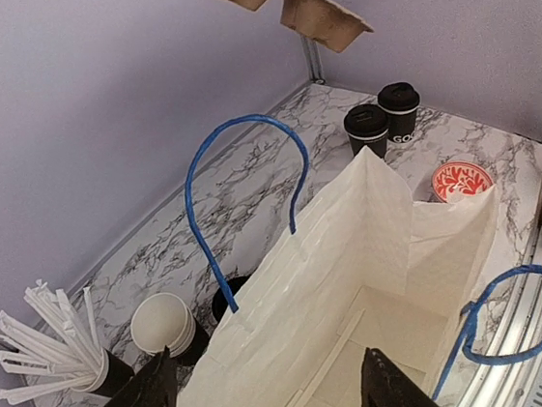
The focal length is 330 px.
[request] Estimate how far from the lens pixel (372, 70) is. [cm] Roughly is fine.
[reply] It's about 87 cm away.
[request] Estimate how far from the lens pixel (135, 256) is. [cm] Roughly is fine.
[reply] It's about 66 cm away.
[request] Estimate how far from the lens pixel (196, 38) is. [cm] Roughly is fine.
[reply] It's about 67 cm away.
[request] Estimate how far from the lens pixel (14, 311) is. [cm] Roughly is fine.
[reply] It's about 54 cm away.
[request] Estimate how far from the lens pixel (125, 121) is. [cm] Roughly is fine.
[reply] It's about 63 cm away.
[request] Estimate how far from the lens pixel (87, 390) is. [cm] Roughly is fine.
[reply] It's about 36 cm away.
